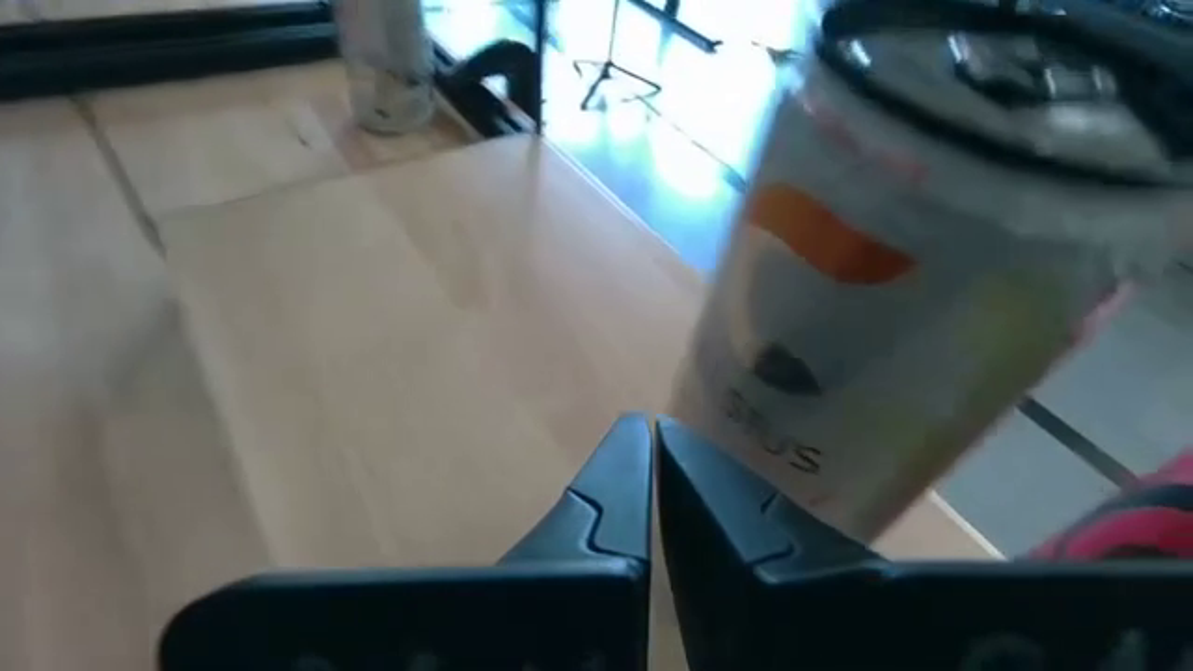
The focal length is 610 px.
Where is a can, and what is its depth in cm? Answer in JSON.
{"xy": [366, 49], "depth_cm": 37.9}
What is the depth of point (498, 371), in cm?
23.5
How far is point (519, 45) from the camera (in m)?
0.459
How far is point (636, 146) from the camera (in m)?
2.178
